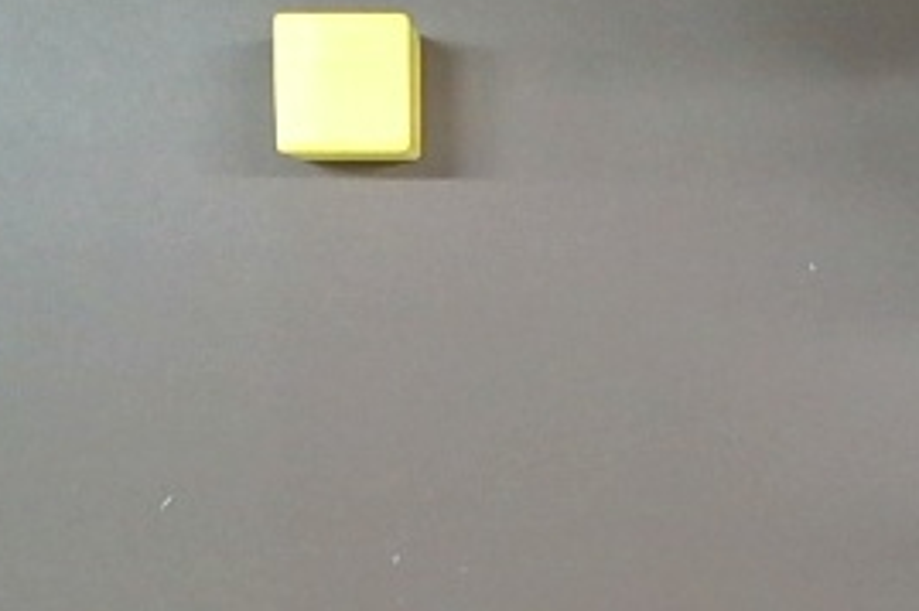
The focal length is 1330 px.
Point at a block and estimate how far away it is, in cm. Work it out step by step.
Location: (346, 80)
Edges: (348, 11), (348, 162)
Size in pixels = 162 − 11 = 151 px
Actual size ≈ 5.3 cm
Distance from the camera = focal length × actual size / size in pixels = 1330 × 5.3 / 151 = 46.7 cm
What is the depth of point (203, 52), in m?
0.52
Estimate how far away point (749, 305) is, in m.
0.54
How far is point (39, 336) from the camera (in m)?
0.54
